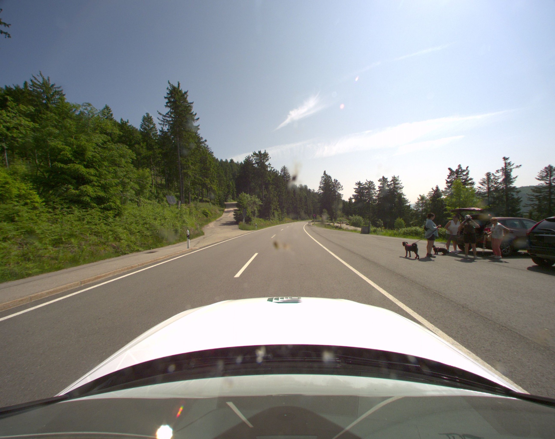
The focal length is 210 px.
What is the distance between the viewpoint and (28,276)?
6.29m

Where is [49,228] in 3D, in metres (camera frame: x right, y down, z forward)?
(-9.32, 0.41, 8.33)

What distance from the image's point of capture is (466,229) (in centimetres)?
800

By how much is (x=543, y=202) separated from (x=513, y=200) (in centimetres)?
1367

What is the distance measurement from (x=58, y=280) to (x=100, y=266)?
2.00 m

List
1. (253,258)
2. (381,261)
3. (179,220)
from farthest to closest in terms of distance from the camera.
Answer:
1. (179,220)
2. (253,258)
3. (381,261)

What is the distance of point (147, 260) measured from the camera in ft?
26.5

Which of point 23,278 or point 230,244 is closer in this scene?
point 23,278

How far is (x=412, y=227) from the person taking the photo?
3137 inches

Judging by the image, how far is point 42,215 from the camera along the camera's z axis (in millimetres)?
8678

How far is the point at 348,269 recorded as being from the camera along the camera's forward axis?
20.7ft

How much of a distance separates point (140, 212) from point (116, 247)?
7.76 metres

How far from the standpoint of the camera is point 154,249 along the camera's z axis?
1259 centimetres

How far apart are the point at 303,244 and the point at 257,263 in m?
5.89

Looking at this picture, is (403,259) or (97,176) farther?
(97,176)

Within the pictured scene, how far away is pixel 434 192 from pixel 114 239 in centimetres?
8946

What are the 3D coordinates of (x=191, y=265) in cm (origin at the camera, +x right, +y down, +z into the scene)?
(-317, 164, 733)

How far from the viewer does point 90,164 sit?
39.1 feet

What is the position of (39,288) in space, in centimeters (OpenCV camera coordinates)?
(-560, 160, 480)

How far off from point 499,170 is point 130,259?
76671 mm

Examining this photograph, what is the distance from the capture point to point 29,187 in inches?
346

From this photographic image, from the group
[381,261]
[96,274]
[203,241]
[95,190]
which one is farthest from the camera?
[203,241]

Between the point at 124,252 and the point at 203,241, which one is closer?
the point at 124,252
